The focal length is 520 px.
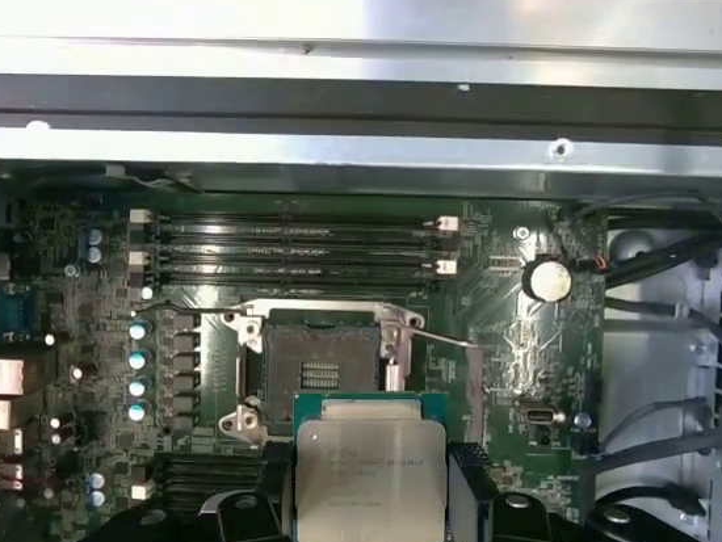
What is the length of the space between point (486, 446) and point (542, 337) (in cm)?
6.4

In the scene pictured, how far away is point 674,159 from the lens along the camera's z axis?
0.383ft

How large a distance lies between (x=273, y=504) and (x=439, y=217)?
16.8 centimetres

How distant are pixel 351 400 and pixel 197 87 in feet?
0.303

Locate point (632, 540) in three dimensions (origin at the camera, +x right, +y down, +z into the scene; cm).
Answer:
(5.0, 5.0, 9.8)

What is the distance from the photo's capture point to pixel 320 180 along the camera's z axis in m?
0.226

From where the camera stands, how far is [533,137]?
0.115 metres

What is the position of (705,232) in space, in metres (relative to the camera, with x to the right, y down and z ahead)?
(0.181, -0.020, 0.277)

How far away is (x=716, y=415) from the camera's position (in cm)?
27.9

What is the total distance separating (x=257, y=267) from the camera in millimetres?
264

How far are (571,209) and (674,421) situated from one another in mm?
132

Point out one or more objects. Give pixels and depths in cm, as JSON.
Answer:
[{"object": "open socket", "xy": [319, 369], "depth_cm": 26.4}, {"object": "cpu", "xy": [372, 488], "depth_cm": 14.4}]

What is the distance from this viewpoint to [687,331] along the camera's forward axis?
28.6 centimetres

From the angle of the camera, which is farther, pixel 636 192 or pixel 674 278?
pixel 674 278

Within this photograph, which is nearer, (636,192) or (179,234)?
(636,192)

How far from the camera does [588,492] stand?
0.270 metres

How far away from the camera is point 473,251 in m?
0.267

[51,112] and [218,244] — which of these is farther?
[218,244]
